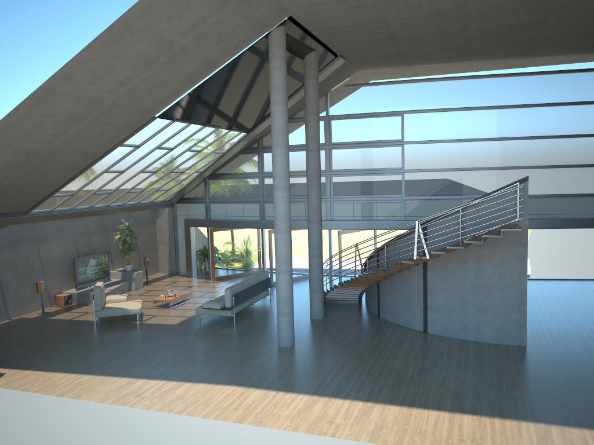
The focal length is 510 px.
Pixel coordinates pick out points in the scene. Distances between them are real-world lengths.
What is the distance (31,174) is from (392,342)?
8.96 m

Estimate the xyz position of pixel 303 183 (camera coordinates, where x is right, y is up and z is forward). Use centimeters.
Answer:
(23, 134, 1764)

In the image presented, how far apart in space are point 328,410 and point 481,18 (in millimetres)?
8862

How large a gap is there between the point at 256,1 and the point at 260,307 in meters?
8.57

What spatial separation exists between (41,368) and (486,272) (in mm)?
9543

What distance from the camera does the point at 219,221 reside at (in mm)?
18896

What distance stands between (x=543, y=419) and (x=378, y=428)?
8.27ft

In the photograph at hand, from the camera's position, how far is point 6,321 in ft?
46.5

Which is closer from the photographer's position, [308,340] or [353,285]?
[308,340]

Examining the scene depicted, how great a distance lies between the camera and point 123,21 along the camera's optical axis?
8.09 metres

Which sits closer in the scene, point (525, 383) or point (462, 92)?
point (525, 383)

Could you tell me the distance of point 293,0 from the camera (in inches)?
388

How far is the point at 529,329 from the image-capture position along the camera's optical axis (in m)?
12.2

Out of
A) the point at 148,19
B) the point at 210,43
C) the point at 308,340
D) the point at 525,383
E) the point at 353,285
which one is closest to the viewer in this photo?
the point at 148,19

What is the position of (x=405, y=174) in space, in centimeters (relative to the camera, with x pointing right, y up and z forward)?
(350, 156, 1653)

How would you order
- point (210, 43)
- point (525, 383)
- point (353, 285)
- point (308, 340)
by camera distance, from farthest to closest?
point (353, 285)
point (308, 340)
point (210, 43)
point (525, 383)

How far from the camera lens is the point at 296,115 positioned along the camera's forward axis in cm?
1750

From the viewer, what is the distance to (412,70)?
16.7 metres

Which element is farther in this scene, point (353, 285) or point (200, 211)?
point (200, 211)

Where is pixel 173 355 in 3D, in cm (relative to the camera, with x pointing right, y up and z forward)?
(-265, -286, 1106)

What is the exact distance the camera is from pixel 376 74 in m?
17.3

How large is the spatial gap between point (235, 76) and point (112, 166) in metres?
4.11

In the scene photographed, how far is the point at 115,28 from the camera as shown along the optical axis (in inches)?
321
